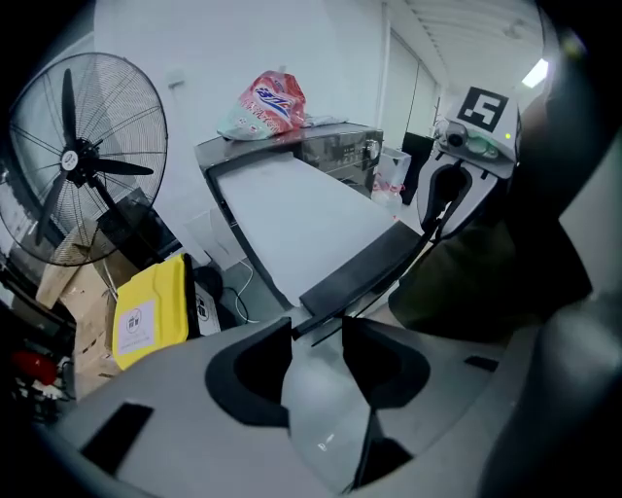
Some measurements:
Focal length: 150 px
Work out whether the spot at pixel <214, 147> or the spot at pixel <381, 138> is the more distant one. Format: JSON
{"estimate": "spot at pixel <381, 138>"}
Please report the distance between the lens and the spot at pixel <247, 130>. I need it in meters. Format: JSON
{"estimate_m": 0.280}
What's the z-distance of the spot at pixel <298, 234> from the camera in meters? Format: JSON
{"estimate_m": 0.156}
